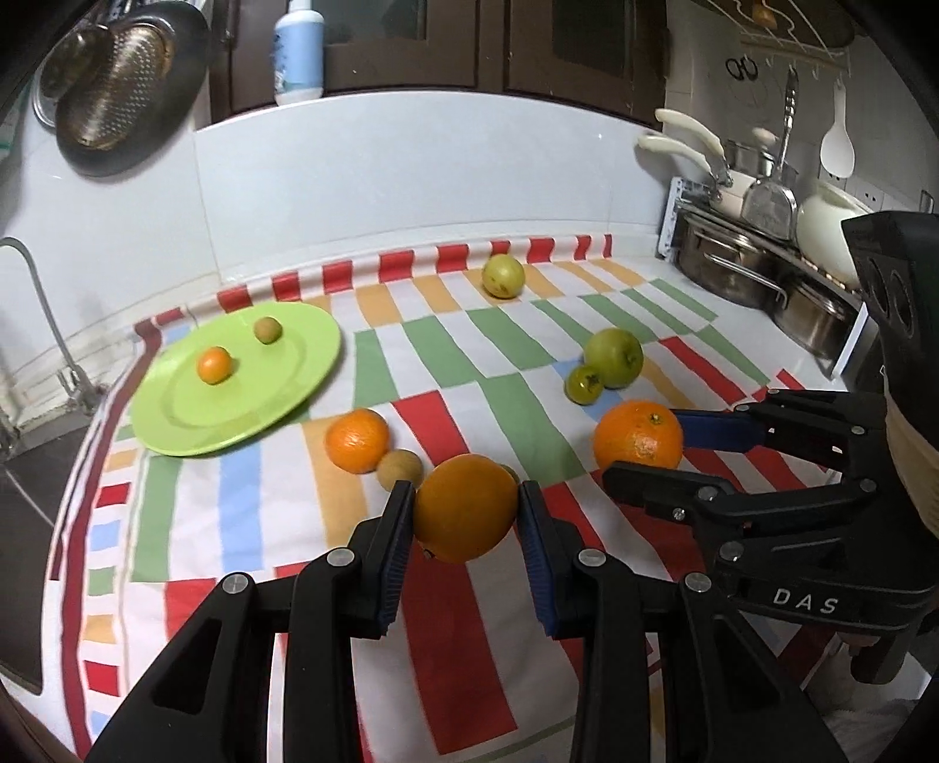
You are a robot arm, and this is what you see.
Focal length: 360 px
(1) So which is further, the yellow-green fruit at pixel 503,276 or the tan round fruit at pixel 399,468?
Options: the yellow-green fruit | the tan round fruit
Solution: the yellow-green fruit
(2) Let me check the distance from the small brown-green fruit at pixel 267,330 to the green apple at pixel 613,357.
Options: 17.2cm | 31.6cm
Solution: 31.6cm
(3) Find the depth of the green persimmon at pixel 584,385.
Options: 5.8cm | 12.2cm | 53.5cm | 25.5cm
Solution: 25.5cm
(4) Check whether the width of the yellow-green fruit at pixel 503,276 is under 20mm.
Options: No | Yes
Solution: No
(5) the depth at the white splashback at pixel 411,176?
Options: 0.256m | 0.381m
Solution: 0.381m
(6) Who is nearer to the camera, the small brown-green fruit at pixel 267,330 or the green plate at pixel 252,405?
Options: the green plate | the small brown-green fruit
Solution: the green plate
